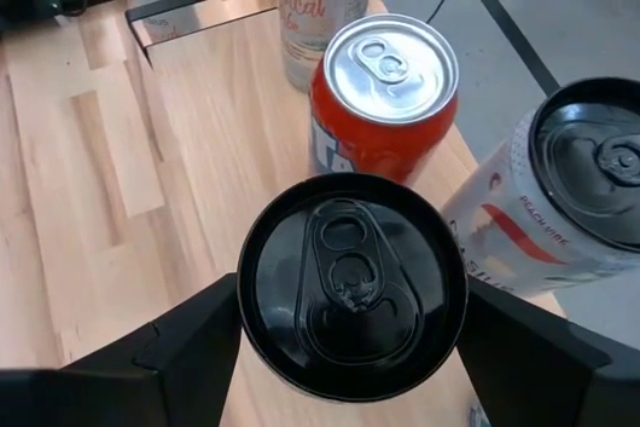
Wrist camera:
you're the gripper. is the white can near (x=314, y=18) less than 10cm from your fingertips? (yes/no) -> No
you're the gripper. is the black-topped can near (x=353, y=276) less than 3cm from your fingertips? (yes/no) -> Yes
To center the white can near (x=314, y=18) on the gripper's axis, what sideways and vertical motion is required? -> Left by 1.0cm, up by 8.5cm
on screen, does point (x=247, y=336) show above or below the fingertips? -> Below
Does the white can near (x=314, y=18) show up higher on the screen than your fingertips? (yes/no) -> Yes
